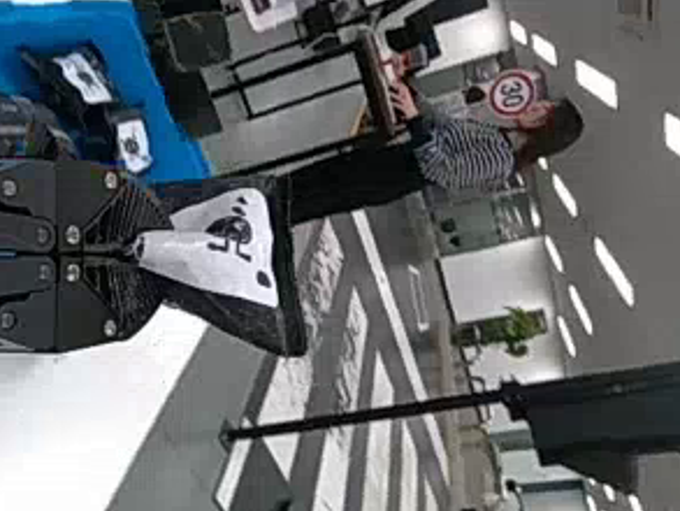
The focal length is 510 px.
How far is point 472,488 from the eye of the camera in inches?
289.46

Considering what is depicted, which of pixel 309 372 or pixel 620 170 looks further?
pixel 620 170

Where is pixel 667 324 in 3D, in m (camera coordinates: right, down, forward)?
(2.729, 0.573, 4.239)

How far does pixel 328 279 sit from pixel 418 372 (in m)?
2.708

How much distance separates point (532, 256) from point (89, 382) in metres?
6.863

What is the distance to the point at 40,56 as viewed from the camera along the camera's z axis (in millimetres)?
489

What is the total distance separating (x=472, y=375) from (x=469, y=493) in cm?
177.8

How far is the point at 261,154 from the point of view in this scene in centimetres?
317.7

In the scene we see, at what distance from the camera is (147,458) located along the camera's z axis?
5.221 feet

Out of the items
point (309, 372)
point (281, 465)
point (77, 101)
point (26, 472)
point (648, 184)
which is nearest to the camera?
point (26, 472)

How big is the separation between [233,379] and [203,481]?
0.480m

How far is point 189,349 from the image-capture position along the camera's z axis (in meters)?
0.665

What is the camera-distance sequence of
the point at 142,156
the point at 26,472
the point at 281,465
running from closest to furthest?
the point at 26,472, the point at 142,156, the point at 281,465

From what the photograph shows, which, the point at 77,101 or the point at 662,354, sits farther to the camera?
the point at 662,354

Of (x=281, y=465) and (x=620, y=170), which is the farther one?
(x=620, y=170)

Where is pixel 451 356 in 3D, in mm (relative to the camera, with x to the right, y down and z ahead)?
(1579, 1440, 7225)

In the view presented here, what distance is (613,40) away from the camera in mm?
4000

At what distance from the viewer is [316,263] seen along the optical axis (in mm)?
3672

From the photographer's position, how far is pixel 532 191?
6685 millimetres

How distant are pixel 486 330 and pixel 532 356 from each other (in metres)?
0.683

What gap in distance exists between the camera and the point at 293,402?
2.758 metres

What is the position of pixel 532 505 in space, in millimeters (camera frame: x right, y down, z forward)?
(2895, 3764, 7632)

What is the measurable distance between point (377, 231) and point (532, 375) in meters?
3.109
